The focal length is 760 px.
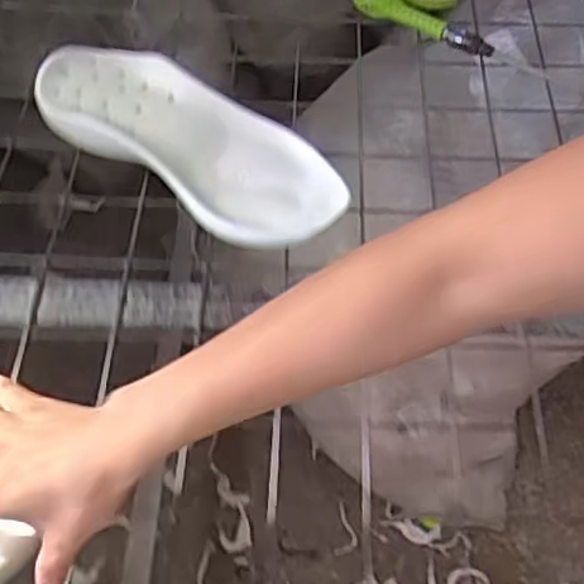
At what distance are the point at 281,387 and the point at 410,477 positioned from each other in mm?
943

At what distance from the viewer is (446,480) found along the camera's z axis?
129.5 cm

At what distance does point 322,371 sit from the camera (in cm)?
40.5

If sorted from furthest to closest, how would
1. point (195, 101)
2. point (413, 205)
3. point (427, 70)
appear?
point (413, 205) > point (427, 70) > point (195, 101)

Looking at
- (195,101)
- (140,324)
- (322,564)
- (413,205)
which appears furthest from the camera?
(322,564)

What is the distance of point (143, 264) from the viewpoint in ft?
2.077

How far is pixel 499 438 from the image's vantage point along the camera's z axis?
1300 mm

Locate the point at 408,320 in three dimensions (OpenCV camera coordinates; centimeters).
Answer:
(5.9, 1.4, 38.3)

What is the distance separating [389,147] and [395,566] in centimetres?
68.9

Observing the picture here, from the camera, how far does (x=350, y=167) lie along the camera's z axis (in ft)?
2.273

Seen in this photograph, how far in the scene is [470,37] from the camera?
759 mm

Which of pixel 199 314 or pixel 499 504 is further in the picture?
pixel 499 504

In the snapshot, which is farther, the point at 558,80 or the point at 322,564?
the point at 322,564

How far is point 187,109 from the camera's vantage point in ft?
2.257

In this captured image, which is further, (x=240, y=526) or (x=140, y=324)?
(x=240, y=526)

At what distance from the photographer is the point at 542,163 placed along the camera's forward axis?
326 mm

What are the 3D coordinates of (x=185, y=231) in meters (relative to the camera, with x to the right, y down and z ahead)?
(-0.089, -0.051, 0.642)

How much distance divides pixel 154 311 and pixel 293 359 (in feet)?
0.791

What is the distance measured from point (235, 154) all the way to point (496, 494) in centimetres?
87.1

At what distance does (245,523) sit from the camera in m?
1.267

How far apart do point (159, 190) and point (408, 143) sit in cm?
39.6

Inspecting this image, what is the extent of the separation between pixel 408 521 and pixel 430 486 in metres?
0.068

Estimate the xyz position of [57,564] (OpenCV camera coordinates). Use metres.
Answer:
(-0.135, 0.157, 0.463)
